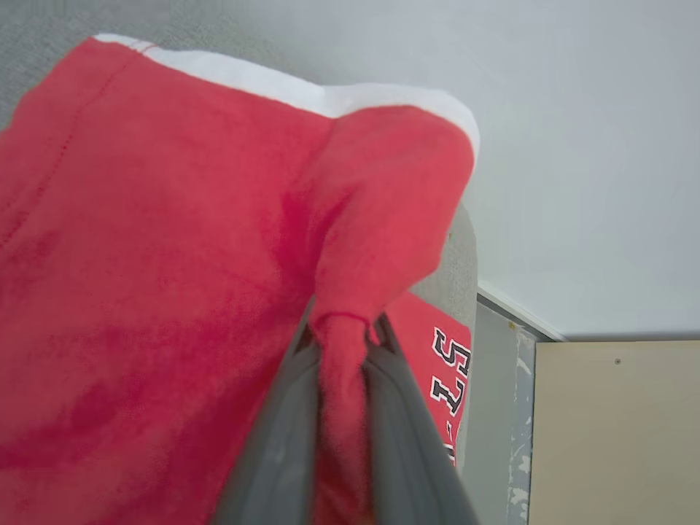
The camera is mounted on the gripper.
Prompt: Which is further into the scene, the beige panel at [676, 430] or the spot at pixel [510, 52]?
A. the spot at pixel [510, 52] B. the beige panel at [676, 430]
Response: B

